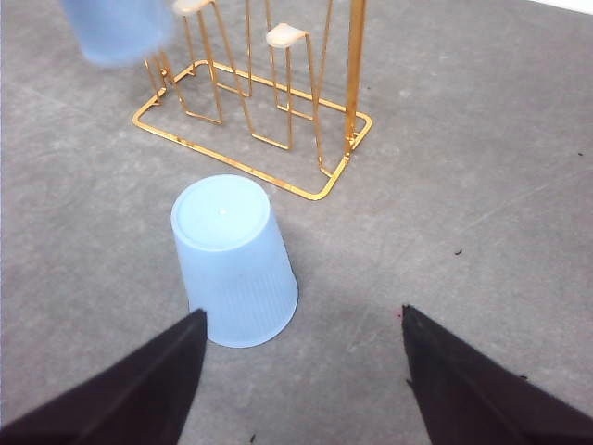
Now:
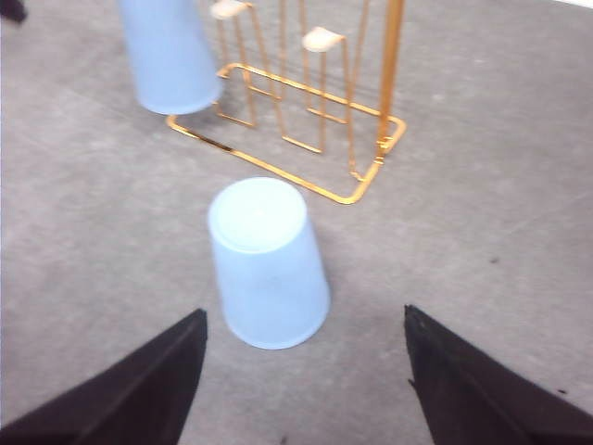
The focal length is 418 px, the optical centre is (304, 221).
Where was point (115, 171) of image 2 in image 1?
[77, 171]
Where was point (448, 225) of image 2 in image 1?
[415, 219]
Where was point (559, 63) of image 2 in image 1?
[520, 59]
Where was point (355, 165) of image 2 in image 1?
[323, 161]
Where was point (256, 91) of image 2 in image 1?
[223, 88]
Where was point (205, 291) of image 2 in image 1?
[170, 291]
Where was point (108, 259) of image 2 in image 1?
[71, 261]
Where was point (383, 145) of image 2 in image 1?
[352, 141]
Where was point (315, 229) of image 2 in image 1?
[281, 226]
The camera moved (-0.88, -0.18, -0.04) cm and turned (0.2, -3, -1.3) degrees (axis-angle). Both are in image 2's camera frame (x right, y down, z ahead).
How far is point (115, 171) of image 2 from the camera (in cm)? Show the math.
Same point in image 1: (77, 171)
Lens distortion: small
Without the rotation = (77, 171) rotated by (-0.2, 3, 1.3) degrees = (106, 169)
Disparity in x = 106 − 115 = -9 px, too small to triangulate
Estimated depth ≈ 41.7 cm
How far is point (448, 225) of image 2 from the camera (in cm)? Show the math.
Same point in image 1: (415, 219)
Lens distortion: small
Without the rotation = (415, 219) rotated by (-0.2, 3, 1.3) degrees = (439, 223)
Disparity in x = 439 − 448 = -9 px, too small to triangulate
Estimated depth ≈ 36.3 cm
